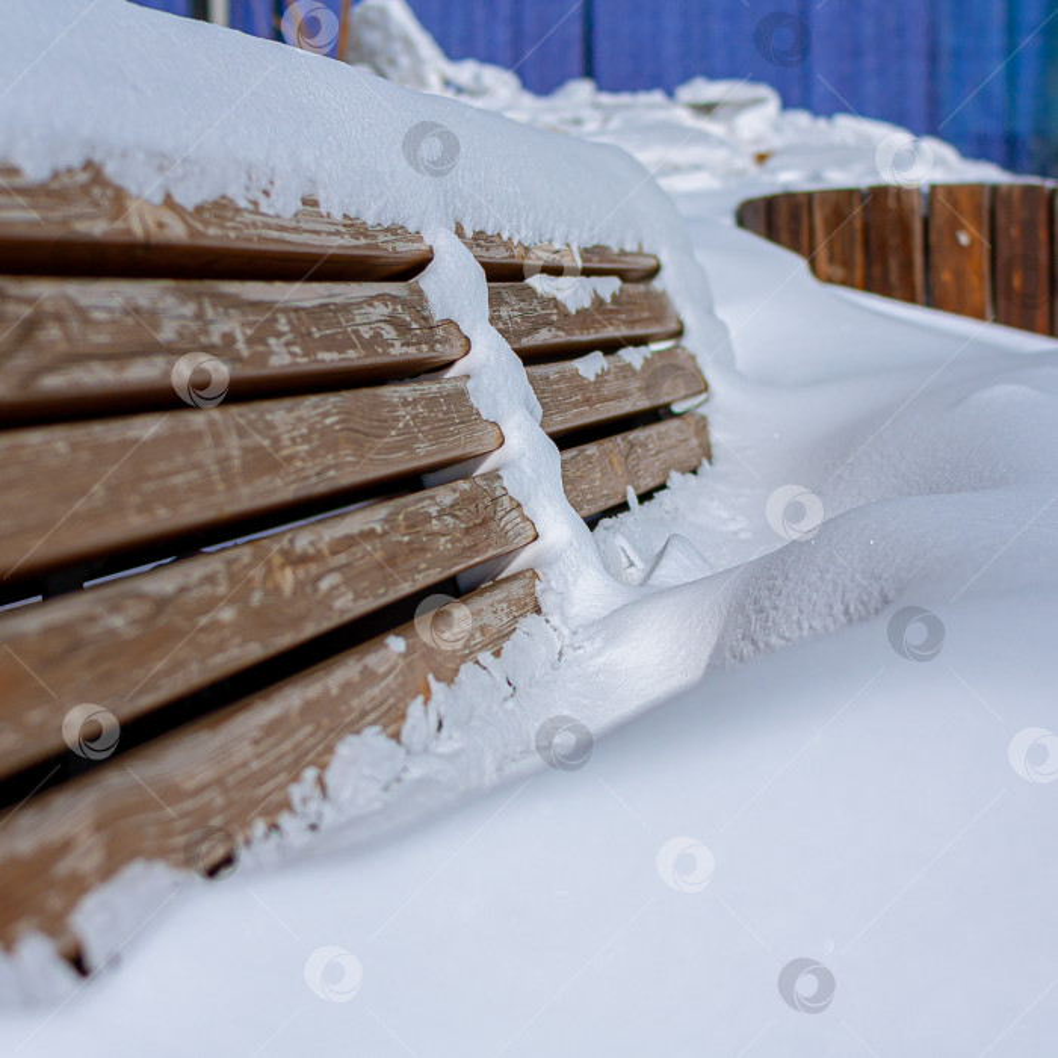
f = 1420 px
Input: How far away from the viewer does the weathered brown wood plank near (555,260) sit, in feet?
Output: 7.2 ft from the camera.
